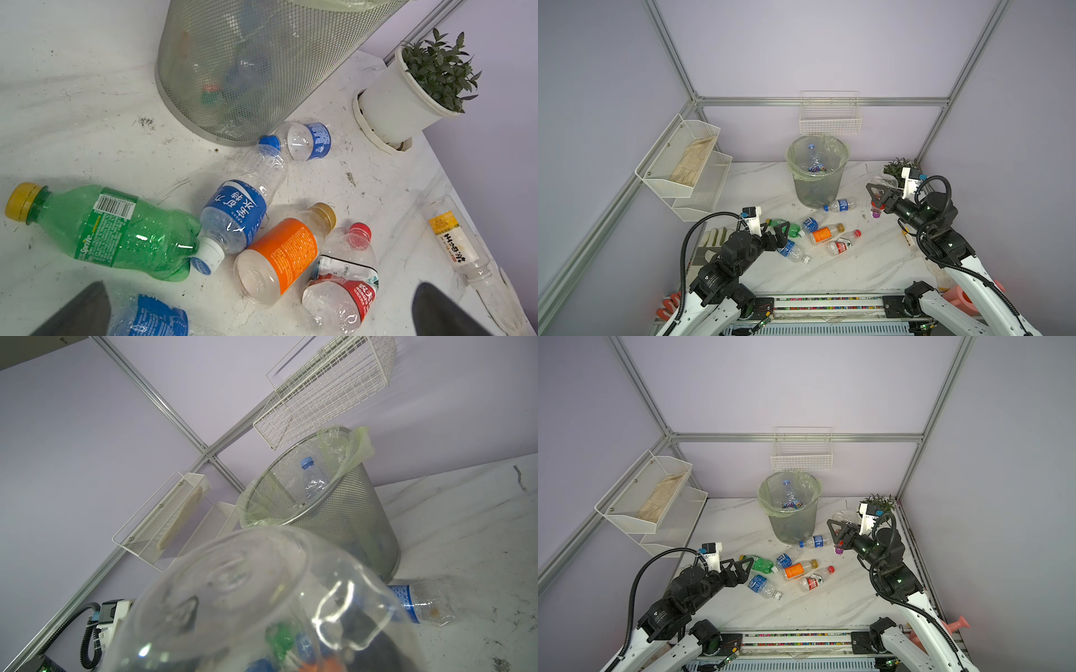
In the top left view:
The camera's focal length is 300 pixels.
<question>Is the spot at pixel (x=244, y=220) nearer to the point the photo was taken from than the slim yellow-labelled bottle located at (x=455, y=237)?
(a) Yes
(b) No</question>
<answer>(a)</answer>
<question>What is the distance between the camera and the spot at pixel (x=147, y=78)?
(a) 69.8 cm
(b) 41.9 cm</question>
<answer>(b)</answer>
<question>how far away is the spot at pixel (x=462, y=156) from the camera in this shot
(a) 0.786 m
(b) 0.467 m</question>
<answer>(a)</answer>
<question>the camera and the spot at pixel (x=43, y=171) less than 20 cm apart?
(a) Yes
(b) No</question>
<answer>(b)</answer>
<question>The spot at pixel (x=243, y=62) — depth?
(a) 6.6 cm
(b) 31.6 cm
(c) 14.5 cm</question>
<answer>(b)</answer>
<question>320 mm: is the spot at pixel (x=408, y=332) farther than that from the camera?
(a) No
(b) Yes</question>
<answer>(b)</answer>
